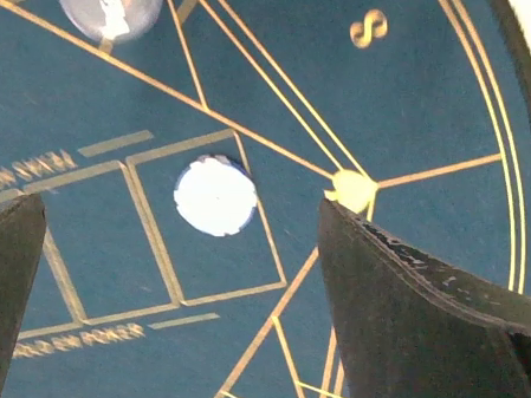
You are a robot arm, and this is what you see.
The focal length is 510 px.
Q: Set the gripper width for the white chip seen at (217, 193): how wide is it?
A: 0.042 m
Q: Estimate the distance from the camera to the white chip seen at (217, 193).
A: 0.265 m
